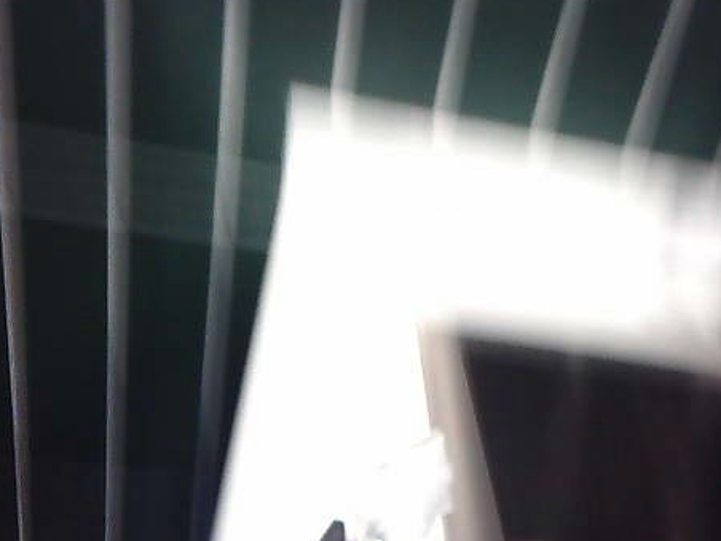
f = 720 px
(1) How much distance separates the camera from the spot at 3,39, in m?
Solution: It's roughly 0.505m from the lens.
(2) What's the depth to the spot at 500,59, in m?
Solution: 0.512m.
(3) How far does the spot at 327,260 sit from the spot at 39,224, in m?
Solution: 0.220m or so.
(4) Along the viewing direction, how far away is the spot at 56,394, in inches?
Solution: Roughly 24.6in from the viewpoint.
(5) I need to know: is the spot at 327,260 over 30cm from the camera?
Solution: Yes
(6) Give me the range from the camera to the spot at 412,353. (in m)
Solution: About 0.423m from the camera.
